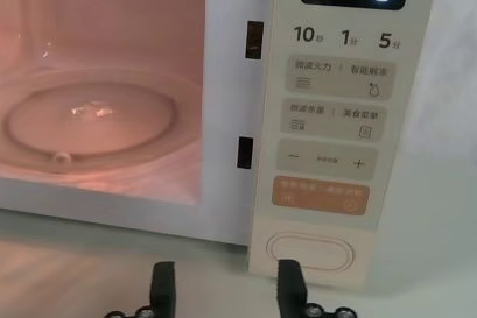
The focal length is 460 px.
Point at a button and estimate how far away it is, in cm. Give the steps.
Location: (317, 253)
Endpoints: (267, 248), (352, 256)
Span in the image = √((352 - 267)² + (256 - 248)²) = 85 px
Real span ≈ 6.3 cm
Distance = focal length × real span / span in the image = 460 × 6.3 / 85 = 34.1 cm
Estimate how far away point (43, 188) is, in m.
0.382
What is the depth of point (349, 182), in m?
0.314
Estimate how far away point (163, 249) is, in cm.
39.8
